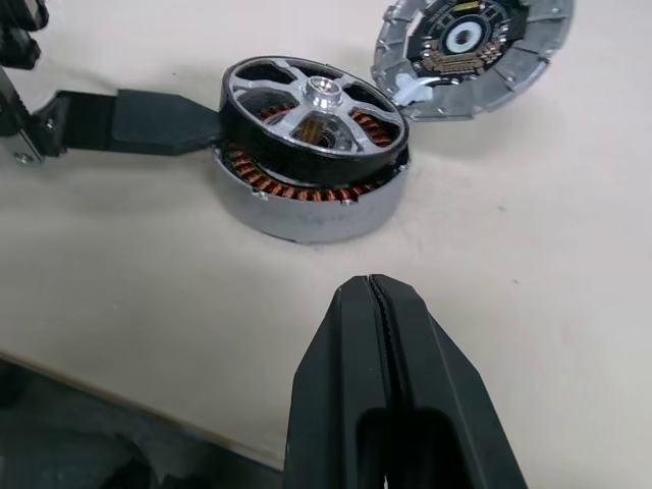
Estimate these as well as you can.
Prompt: Reading across the image the way English is read, which one comes earlier, the lid or the central hub?
Response: the central hub

Prompt: Does nudging the lid on its left side, as the camera sees it, move it farther or closer, relative to the central hub?
Response: farther

